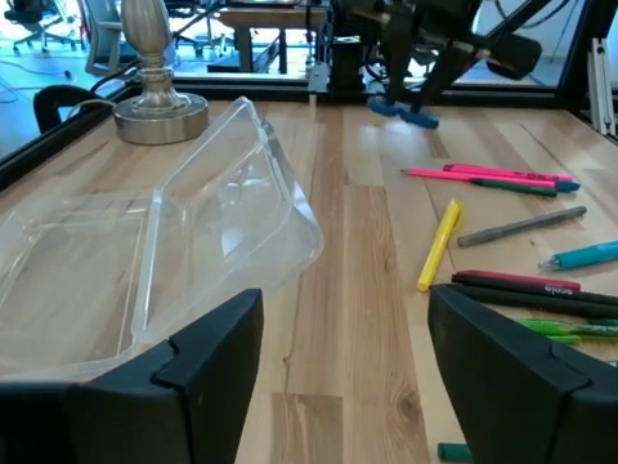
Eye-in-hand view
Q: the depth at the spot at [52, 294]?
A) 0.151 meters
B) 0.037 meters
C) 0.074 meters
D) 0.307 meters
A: D
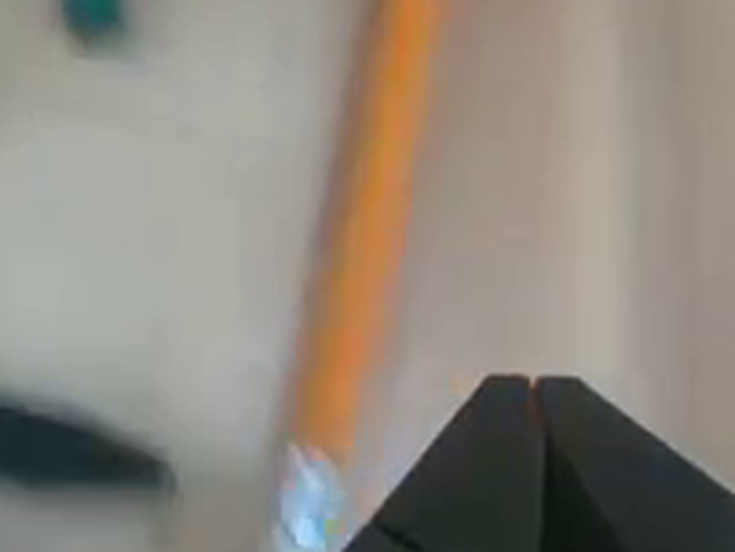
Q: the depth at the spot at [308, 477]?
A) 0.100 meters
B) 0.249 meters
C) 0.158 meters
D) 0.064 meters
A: C
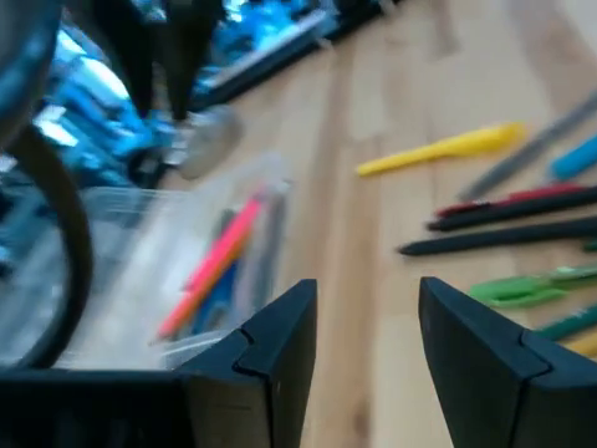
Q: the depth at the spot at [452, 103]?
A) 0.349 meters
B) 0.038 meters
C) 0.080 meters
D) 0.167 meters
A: A
